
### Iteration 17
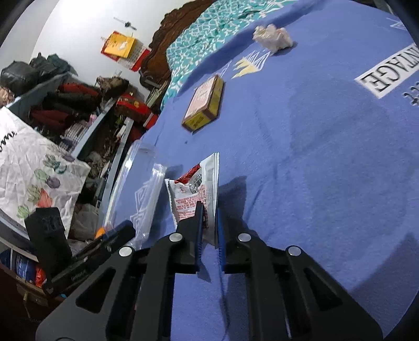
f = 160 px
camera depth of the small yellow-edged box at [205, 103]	23.4 centimeters
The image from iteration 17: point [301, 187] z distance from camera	10.1 centimeters

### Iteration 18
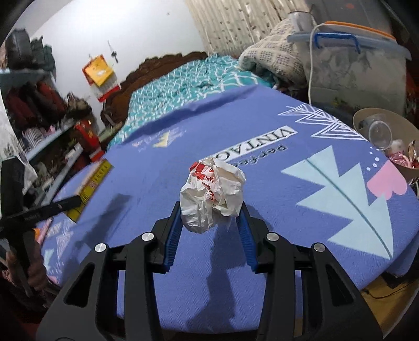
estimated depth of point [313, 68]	38.4 centimeters
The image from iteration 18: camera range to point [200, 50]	204.3 centimeters
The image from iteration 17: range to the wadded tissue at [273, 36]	17.8 centimeters
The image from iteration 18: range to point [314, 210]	12.4 centimeters
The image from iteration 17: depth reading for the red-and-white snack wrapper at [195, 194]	14.0 centimeters
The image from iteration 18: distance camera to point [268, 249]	7.0 centimeters
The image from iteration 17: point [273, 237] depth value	9.9 centimeters
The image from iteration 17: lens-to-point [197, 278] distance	12.7 centimeters
